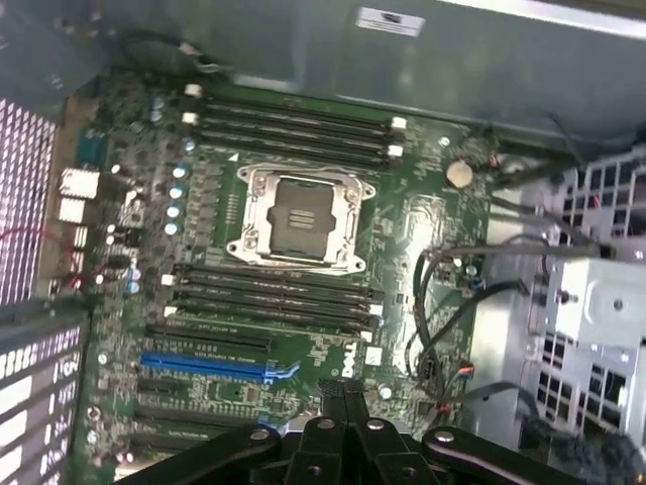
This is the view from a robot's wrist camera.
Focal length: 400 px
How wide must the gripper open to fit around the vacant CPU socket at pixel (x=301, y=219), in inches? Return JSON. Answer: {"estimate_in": 2.0}
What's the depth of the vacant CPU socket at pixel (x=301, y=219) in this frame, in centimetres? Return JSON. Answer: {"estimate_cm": 29.8}
